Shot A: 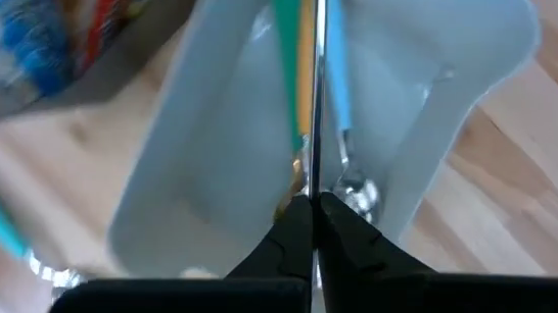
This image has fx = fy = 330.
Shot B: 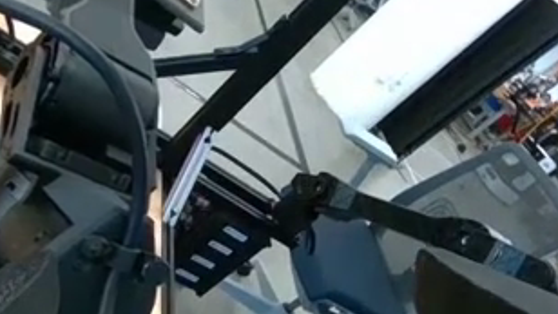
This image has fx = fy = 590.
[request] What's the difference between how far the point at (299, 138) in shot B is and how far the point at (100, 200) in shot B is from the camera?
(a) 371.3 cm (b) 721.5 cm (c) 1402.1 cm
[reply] (a)
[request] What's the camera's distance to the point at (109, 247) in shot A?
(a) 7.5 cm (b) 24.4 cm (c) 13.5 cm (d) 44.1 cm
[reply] (b)
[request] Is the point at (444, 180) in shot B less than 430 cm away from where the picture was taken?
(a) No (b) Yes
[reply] (b)
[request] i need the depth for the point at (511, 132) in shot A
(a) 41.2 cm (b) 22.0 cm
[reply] (b)
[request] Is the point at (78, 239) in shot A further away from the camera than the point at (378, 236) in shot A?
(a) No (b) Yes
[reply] (b)
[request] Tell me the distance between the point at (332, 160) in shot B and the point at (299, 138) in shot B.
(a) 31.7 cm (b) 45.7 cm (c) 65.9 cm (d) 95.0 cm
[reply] (a)
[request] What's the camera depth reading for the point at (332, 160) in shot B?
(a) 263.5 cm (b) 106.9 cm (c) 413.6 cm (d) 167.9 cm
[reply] (c)
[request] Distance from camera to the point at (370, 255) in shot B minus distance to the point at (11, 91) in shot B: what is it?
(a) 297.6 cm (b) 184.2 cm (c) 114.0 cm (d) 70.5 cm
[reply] (b)
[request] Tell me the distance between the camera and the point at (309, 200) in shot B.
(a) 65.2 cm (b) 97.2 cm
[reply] (b)
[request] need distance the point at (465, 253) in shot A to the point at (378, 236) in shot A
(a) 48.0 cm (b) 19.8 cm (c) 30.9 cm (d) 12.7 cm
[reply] (b)
